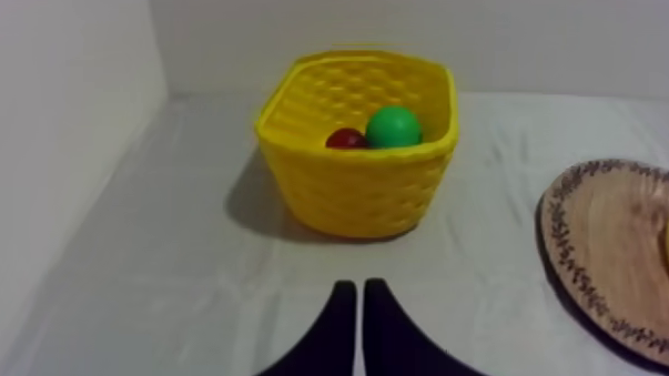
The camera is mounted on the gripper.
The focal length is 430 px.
Input: Would the yellow woven basket go between two walls 8 centimeters apart?
Output: No
Input: What's the camera depth reading for the yellow woven basket? No need to be exact. Reply in plain English.
Output: I'd estimate 38 centimeters.
